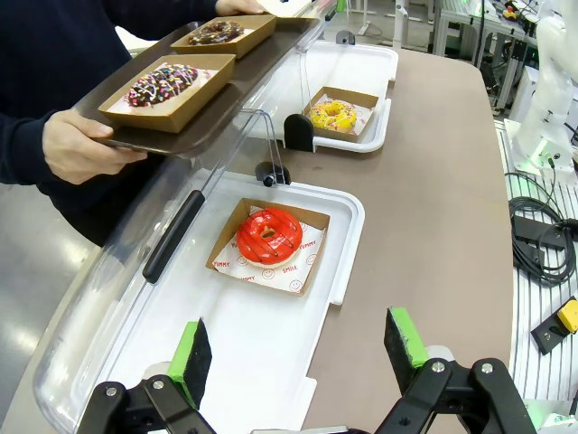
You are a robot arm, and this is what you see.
Width across the red-glazed donut at (269,235), please. Use cm. No need to be exact. Tell me briefly.
Answer: Looks like 9 cm.
closest to cam between the yellow sprinkled donut at (331,115) and the red-glazed donut at (269,235)? Tell me briefly.
Answer: The red-glazed donut.
What's the 3D distance the yellow sprinkled donut at (331,115) to the red-glazed donut at (269,235), in cm? No need to be exact. Tell me briefly.
Answer: Somewhere around 30 cm.
